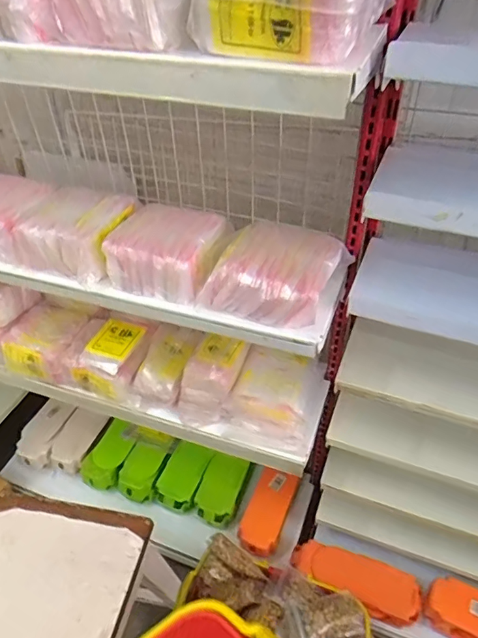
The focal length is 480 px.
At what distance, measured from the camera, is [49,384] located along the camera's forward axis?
3.705 feet

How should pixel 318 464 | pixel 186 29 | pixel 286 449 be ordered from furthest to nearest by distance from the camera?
pixel 318 464 → pixel 286 449 → pixel 186 29

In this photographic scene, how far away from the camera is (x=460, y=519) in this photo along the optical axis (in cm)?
100.1

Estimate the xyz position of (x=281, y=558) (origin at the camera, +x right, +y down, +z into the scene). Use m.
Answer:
(0.112, 0.635, 1.280)

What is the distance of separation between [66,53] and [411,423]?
77.8cm

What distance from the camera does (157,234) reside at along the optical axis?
0.864m

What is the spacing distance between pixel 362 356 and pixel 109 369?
51.7cm

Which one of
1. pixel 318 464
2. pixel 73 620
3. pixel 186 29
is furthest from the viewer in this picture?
pixel 318 464

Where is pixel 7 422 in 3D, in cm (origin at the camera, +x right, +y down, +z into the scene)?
(-72.3, 32.4, 152.0)

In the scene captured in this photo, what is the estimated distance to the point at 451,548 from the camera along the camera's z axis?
3.720 ft

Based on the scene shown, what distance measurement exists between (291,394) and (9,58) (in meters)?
0.715

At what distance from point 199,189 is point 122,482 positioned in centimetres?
86.8

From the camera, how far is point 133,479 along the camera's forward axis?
4.563 feet

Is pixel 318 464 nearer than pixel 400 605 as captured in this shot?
No

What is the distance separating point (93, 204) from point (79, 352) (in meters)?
0.363

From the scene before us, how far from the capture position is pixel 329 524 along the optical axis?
4.106ft

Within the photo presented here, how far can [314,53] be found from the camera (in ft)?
1.600

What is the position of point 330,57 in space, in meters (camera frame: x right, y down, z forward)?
(0.093, -0.264, 0.488)

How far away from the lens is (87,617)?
739mm

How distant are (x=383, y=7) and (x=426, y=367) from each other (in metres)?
0.594

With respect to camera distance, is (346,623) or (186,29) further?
(346,623)

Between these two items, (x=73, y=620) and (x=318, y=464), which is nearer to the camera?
(x=73, y=620)

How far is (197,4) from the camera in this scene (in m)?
0.482
